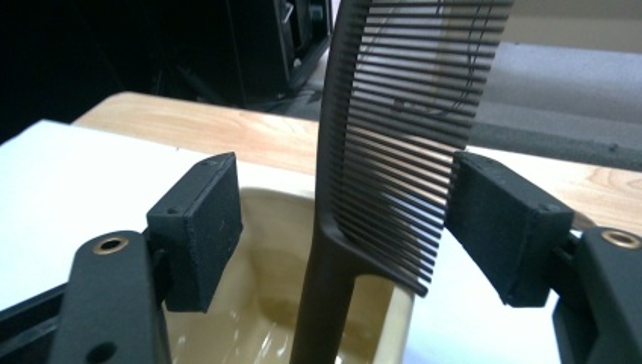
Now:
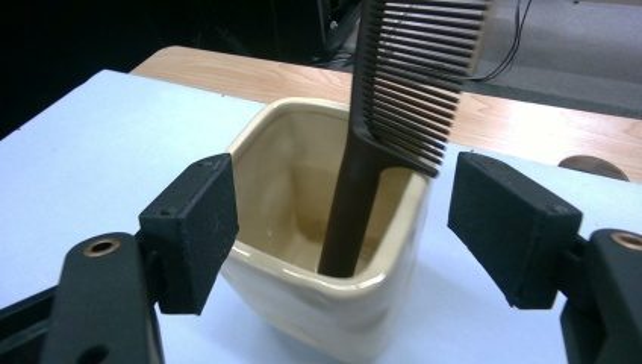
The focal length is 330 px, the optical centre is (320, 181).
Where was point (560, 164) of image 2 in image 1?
hidden
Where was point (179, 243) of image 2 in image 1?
on the gripper
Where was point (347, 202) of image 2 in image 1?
[317, 308]
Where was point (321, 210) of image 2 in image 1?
[288, 293]
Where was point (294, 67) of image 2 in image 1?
[256, 115]
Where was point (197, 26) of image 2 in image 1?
[157, 65]
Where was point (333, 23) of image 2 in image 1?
[297, 61]
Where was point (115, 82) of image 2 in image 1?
[56, 134]
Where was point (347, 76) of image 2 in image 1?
[312, 125]
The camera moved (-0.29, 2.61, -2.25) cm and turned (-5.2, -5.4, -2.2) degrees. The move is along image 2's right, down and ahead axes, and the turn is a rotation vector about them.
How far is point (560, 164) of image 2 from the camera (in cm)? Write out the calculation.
Same point in image 1: hidden, so can't triangulate
Estimated depth ≈ 27.5 cm
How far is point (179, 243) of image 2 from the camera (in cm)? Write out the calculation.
Same point in image 1: it moves with the camera, so can't triangulate
Estimated depth ≈ 7.0 cm
